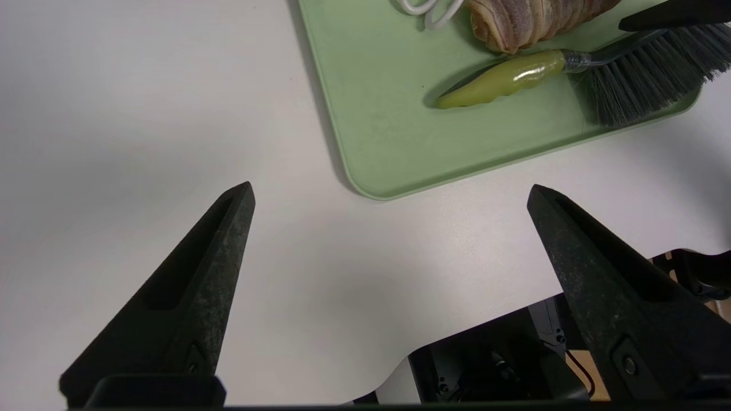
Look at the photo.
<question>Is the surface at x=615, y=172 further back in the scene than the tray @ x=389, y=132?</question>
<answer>yep</answer>
